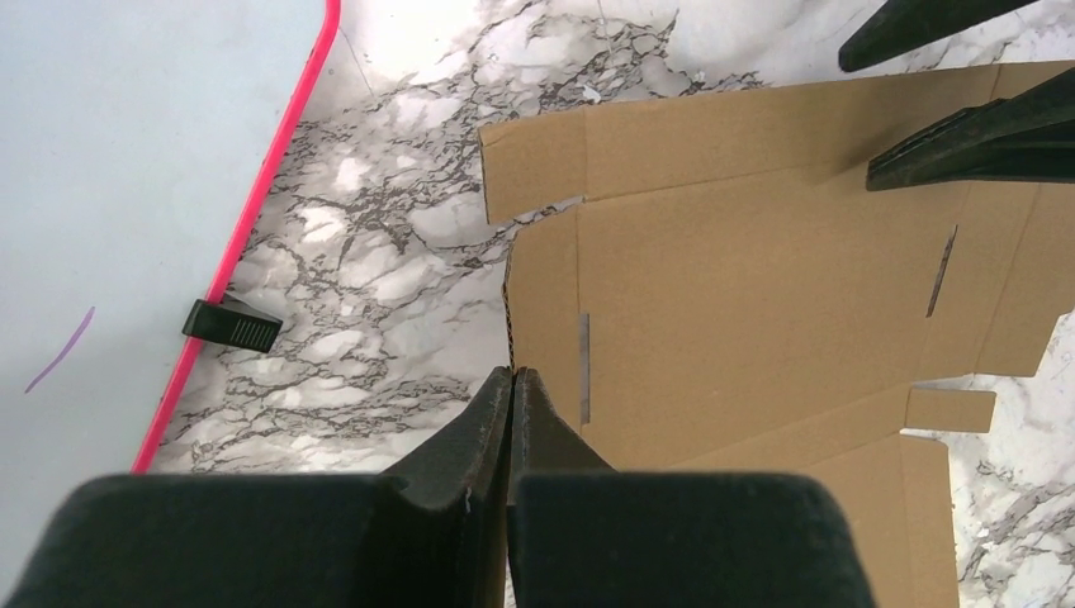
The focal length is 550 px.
(1) For this image, determine the depth of the small black clip located at (230, 323). Use a full sentence.
Solution: The small black clip located at (230, 323) appears at a camera distance of 7.6 in.
(2) check: width of the small black clip located at (230, 323) < 1.1 in?
Solution: yes
(3) I'm trying to tell which is farther from the camera, the cardboard or the whiteboard. Use a full sentence.
Solution: Between the cardboard and the whiteboard, the one lying at greater depth is the cardboard.
